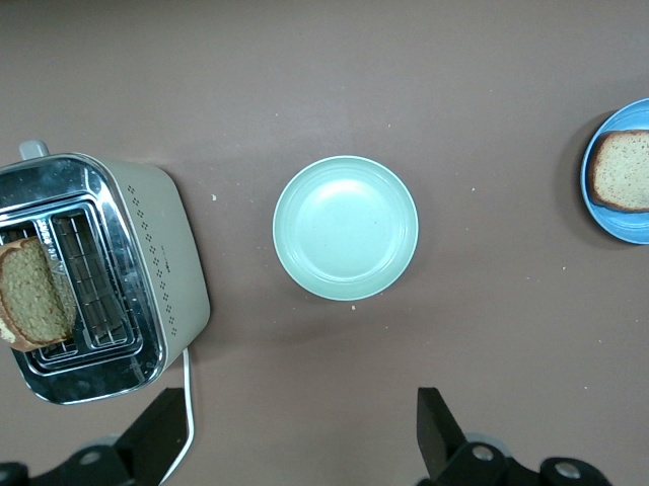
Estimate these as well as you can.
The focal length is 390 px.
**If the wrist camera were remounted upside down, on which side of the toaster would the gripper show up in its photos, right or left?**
left

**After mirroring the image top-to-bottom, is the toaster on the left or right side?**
left

